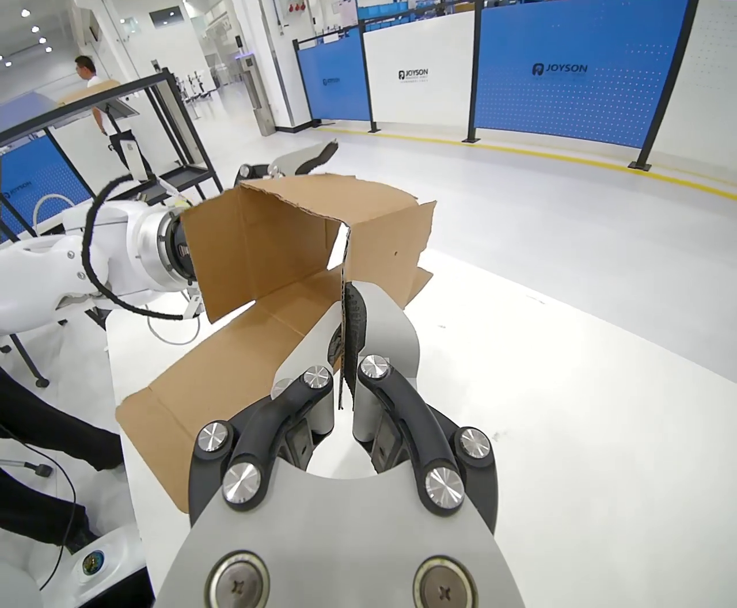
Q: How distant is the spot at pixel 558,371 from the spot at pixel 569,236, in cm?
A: 157.0 centimeters.
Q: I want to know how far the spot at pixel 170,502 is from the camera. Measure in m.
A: 0.305 meters.
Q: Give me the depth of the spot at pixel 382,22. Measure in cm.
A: 281.2 centimeters.
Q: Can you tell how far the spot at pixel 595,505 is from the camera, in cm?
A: 22.8 centimeters.
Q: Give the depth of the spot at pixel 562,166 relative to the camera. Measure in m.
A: 2.036 meters.
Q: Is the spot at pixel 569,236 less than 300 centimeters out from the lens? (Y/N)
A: Y.
